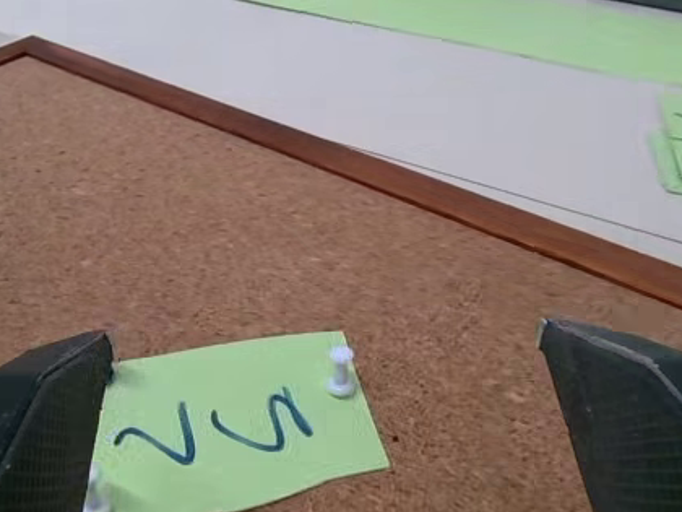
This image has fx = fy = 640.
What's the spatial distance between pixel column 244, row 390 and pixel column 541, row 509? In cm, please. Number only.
8.0
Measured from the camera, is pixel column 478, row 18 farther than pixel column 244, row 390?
Yes
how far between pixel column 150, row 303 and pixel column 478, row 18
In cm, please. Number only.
32.2
